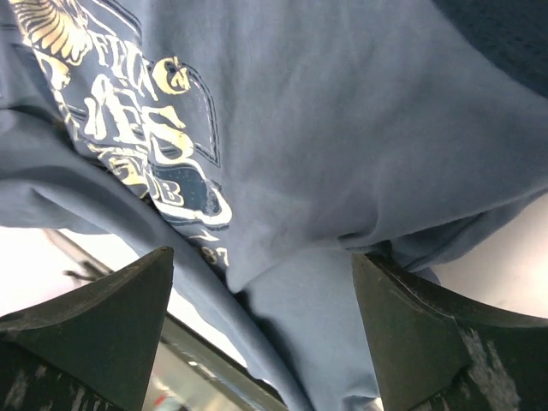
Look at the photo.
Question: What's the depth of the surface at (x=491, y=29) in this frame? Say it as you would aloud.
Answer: eight centimetres

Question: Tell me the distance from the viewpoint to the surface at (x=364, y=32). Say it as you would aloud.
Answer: nine centimetres

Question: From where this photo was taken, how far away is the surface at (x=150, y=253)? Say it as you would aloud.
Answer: thirteen centimetres

